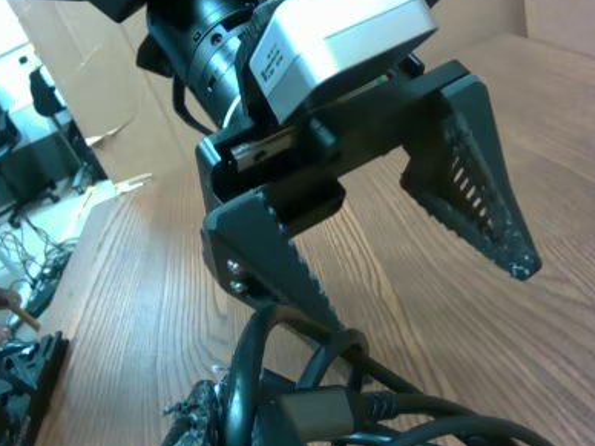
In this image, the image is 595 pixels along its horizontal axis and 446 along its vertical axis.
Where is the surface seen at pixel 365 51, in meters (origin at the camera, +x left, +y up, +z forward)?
(-0.018, 0.046, 0.135)

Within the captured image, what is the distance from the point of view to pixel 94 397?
46.9 cm

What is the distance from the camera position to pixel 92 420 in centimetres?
44.4

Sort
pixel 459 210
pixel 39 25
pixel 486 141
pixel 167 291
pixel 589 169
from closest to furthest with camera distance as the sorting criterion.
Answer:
pixel 486 141
pixel 459 210
pixel 589 169
pixel 167 291
pixel 39 25

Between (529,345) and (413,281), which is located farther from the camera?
(413,281)

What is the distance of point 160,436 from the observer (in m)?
0.41

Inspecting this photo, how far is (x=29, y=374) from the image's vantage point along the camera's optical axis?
1.610 ft

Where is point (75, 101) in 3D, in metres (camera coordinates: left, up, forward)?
(0.390, 0.213, 0.840)

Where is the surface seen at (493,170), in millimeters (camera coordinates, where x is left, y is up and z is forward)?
(-74, 20, 198)

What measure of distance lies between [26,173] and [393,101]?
3.61 m

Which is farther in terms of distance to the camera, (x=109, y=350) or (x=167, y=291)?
(x=167, y=291)

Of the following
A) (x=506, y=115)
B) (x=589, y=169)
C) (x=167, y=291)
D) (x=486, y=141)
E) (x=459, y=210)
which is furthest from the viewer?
(x=506, y=115)

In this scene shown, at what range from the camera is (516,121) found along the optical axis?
63.4 centimetres

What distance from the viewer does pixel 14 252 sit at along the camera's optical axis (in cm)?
266.4

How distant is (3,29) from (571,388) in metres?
3.71

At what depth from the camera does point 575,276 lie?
16.11 inches

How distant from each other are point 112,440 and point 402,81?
1.259 ft

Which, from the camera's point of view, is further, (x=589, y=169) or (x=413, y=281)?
(x=589, y=169)

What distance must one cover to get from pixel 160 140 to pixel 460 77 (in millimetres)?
764

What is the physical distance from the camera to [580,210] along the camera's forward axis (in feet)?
1.54

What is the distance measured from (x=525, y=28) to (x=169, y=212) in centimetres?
65.8

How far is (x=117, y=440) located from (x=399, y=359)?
24.9 centimetres

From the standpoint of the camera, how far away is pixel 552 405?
1.083 feet
